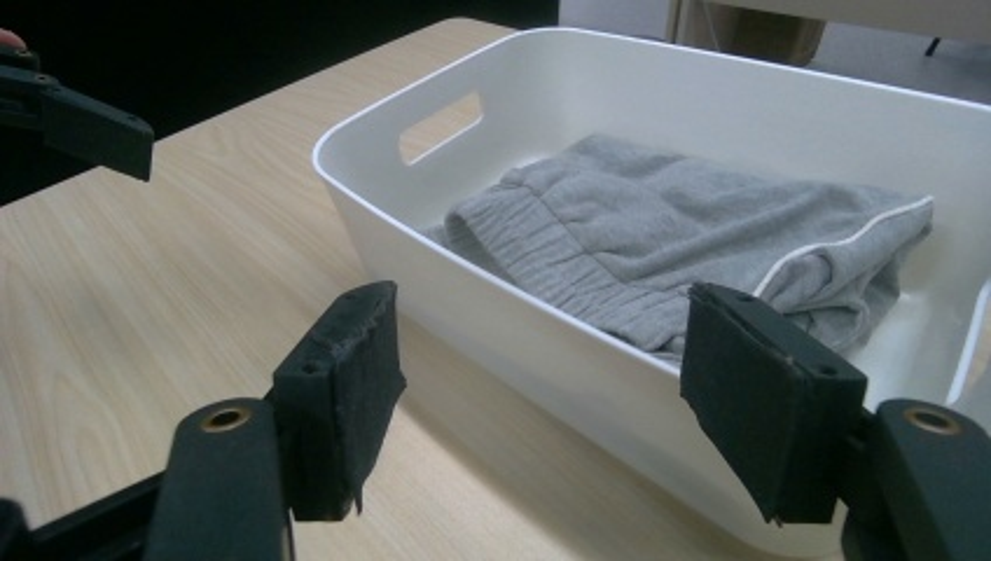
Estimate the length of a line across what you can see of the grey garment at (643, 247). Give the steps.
Real size ≈ 22.3 cm
Edge pixels: (452, 211), (897, 296)
Size in the image = √((897 − 452)² + (296 − 211)²) = 453 px
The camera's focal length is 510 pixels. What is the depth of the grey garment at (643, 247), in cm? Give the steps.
Distance = focal length × real size / size in the image = 510 × 22.3 / 453 = 25.1 cm
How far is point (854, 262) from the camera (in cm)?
20.4
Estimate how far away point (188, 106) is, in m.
0.828
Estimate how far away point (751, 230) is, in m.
0.239
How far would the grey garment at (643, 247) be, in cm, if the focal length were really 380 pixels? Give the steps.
Distance = focal length × real size / size in the image = 380 × 22.3 / 453 = 18.7 cm
